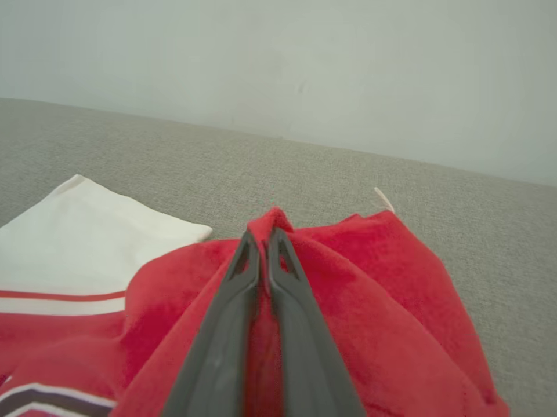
Query: Which is further off, pixel (x=398, y=57) or pixel (x=231, y=296)?
A. pixel (x=231, y=296) B. pixel (x=398, y=57)
Result: B
Query: Check whether the distance from the camera to pixel (x=517, y=197) exceeds 16 centimetres.
A. Yes B. No
Result: A
Query: Estimate how far from the lens pixel (x=126, y=277) is.
A. 32.0 centimetres B. 15.5 centimetres
Result: B
Query: Could you estimate how far pixel (x=196, y=210) is from the camera?
A. 20.5 centimetres B. 32.9 centimetres
Result: A
Query: What depth would a depth sensor at the camera report for pixel (x=100, y=179)?
A. 23.2 centimetres B. 49.1 centimetres C. 10.9 centimetres
Result: A
Query: What's the depth of pixel (x=46, y=221) in this frame?
A. 13.5 centimetres B. 19.0 centimetres
Result: B
